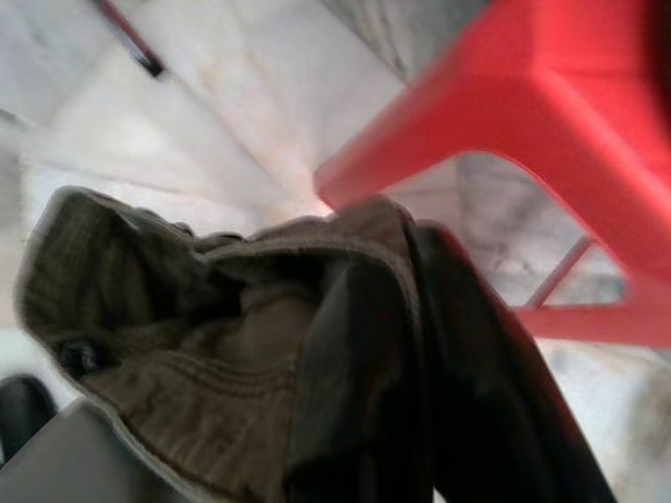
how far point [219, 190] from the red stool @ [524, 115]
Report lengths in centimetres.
Just about 47.3 cm.

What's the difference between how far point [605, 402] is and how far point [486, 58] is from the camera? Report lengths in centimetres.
Looks like 48.9 cm.

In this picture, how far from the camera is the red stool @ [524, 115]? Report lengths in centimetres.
Around 25.3 cm.

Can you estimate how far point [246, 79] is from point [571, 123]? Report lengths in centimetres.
Around 51.7 cm.

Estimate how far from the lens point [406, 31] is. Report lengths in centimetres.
It's 68.9 cm away.

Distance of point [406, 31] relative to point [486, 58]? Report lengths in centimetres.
It's about 49.7 cm.

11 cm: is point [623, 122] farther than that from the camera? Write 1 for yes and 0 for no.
1

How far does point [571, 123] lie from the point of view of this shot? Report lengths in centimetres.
Estimated at 24.4 cm.

